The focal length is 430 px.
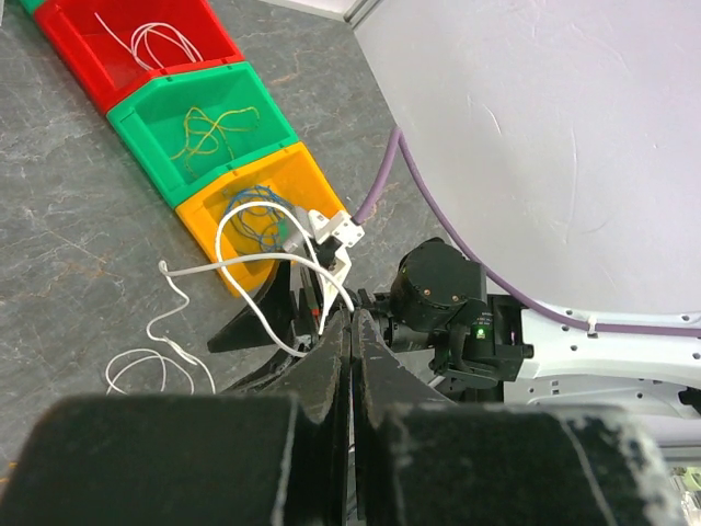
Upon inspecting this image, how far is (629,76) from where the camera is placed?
2.133 ft

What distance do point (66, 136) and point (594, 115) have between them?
741 millimetres

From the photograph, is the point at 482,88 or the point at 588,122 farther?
the point at 482,88

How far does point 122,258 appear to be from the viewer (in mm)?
442

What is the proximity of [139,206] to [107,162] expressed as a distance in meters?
0.057

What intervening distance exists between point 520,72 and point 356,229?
60.0 cm

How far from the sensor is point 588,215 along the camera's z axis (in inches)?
28.84

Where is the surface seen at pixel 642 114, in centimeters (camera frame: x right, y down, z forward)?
(43.7, -22.9, 65.1)

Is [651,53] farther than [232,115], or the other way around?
[651,53]

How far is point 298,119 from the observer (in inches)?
27.20

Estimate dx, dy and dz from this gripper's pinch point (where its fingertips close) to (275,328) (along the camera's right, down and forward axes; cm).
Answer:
(-7.6, 4.2, 26.1)

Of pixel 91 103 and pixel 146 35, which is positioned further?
pixel 146 35

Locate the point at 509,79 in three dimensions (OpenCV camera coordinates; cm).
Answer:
(27.2, -32.9, 76.1)

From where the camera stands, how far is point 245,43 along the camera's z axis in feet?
2.197

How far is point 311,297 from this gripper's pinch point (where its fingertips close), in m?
0.199

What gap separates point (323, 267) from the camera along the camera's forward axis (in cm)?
32.2

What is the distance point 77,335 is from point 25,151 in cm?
19.0

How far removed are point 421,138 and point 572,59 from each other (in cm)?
30.7

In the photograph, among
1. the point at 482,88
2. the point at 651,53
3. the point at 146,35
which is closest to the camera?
the point at 146,35

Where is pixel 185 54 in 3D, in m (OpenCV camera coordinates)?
(-0.220, -0.268, 0.545)

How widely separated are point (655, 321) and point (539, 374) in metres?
0.108

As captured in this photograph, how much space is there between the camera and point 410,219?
797 mm

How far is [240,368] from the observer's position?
0.486 metres

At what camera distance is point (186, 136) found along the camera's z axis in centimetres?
53.2

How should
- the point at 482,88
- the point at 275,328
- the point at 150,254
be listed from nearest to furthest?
the point at 275,328 → the point at 150,254 → the point at 482,88

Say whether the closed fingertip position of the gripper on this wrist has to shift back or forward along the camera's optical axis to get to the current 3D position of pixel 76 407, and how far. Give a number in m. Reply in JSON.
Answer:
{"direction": "back", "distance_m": 0.115}

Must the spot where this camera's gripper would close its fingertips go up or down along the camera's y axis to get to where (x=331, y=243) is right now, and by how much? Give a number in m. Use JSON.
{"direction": "up", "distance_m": 0.034}
